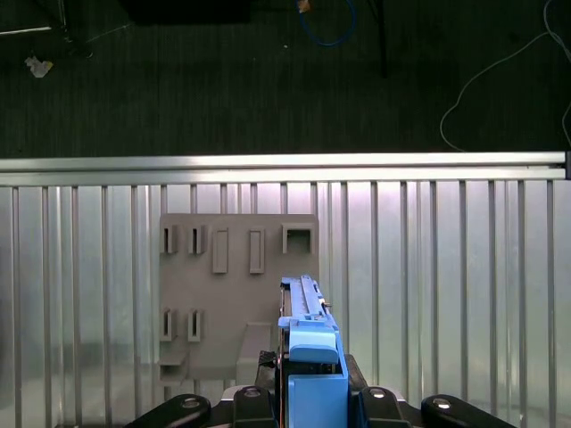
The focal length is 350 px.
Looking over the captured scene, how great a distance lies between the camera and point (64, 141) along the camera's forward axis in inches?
50.65

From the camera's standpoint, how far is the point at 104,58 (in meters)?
1.29

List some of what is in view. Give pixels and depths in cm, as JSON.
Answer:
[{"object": "disk", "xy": [308, 343], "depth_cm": 12.3}, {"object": "grey holder plate", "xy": [223, 294], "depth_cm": 45.8}]

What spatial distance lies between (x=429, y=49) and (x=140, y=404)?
141.4 centimetres

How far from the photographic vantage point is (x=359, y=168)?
1.544 ft

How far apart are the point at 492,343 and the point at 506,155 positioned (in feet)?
0.84

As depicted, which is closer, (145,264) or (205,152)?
(145,264)

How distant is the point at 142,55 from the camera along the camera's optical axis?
128.8 centimetres

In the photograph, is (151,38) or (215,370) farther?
(151,38)

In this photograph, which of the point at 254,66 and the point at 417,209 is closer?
the point at 417,209

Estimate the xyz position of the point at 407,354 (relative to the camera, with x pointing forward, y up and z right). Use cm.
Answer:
(47.2, -18.3, 16.3)

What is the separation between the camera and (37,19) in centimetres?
128.9

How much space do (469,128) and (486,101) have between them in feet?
0.40

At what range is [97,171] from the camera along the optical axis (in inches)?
18.38

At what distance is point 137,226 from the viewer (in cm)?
46.6

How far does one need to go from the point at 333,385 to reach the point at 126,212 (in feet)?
1.38

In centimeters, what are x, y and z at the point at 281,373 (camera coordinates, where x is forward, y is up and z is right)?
(12.5, -5.5, -0.2)

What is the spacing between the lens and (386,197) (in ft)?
1.54
